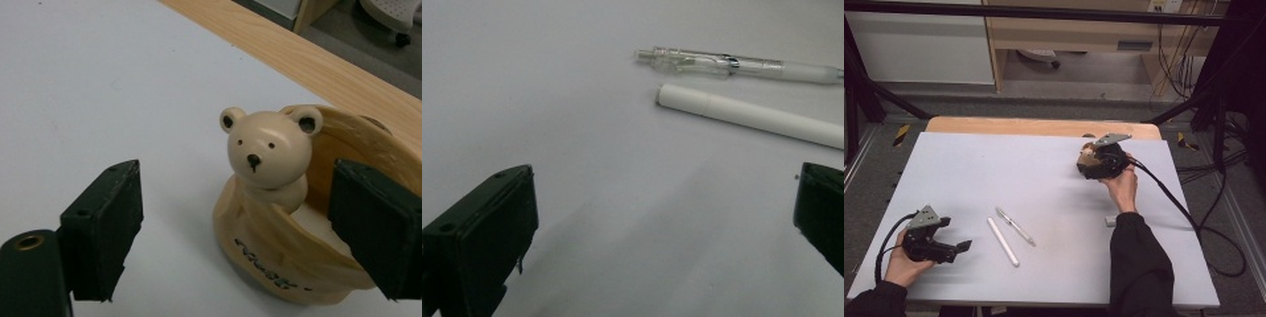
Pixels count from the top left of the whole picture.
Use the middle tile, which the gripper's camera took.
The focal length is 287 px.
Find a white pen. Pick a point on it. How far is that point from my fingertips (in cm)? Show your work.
Where the fingertips would meet: pixel (660, 177), depth ≈ 11.4 cm
White pen: pixel (783, 123), depth ≈ 15.6 cm
Ahead = object depth - fingertip depth = 15.6 - 11.4 = 4.2 cm
Right of the fingertips ≈ 7.1 cm
Down from the fingertips ≈ -2.7 cm
Total distance = √(ahead² + right² + down²) = √(4.2² + 7.1² + (-2.7)²) = 8.7 cm
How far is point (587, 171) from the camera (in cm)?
13.7
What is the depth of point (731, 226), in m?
0.129
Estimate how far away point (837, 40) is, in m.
0.228
